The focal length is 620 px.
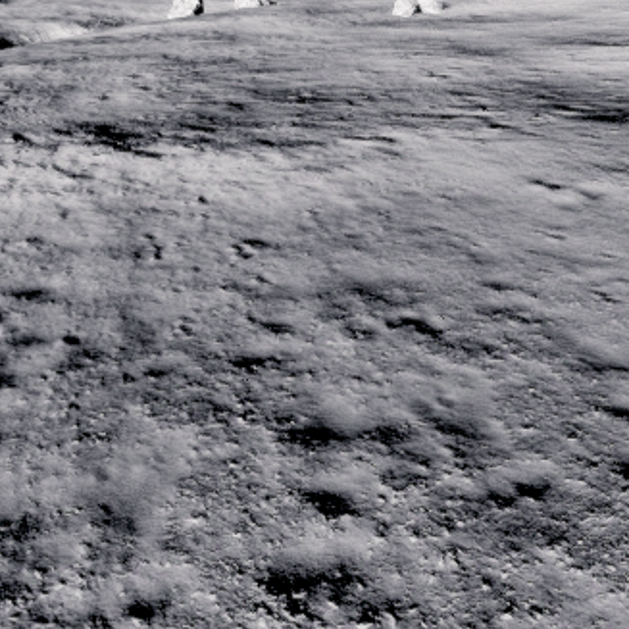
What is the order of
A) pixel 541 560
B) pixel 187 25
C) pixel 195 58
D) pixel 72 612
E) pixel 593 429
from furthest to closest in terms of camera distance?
pixel 187 25 → pixel 195 58 → pixel 593 429 → pixel 72 612 → pixel 541 560

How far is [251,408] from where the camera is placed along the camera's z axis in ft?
29.3

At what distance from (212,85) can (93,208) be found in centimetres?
2126

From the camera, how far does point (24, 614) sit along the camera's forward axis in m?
6.62

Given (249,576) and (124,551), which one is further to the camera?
(124,551)

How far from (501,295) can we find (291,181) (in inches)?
357

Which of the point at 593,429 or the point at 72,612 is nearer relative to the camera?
the point at 72,612

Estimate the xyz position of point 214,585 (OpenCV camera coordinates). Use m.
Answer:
(-0.91, 2.62, 6.53)

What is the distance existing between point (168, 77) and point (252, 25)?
107 ft

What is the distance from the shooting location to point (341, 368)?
9.51m

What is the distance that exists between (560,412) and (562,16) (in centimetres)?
6341

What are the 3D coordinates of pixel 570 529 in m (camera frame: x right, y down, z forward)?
(2.73, 2.27, 6.37)

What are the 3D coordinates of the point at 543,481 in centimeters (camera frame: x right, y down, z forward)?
(267, 193, 699)

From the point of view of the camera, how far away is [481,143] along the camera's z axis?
20.5m

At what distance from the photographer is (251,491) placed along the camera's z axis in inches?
298

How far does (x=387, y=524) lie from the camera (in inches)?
269

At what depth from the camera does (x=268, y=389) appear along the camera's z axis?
927 centimetres

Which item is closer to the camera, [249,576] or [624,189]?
[249,576]

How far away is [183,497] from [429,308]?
5.20 metres

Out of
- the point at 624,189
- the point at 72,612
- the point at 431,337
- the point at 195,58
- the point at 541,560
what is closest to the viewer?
the point at 541,560

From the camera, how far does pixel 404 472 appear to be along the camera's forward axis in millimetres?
7455

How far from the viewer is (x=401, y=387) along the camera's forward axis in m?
8.90

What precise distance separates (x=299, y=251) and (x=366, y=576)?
836 cm
